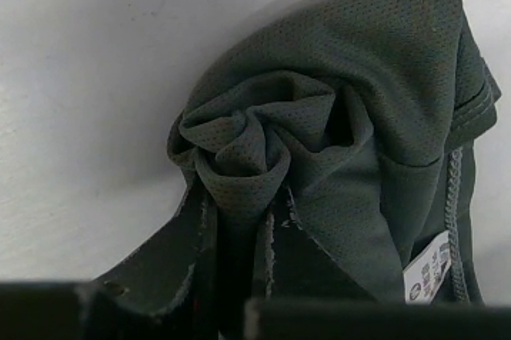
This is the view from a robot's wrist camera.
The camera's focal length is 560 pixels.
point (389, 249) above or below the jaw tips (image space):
Below
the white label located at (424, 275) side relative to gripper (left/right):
Right
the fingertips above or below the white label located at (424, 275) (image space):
Above
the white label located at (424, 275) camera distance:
20.5 centimeters
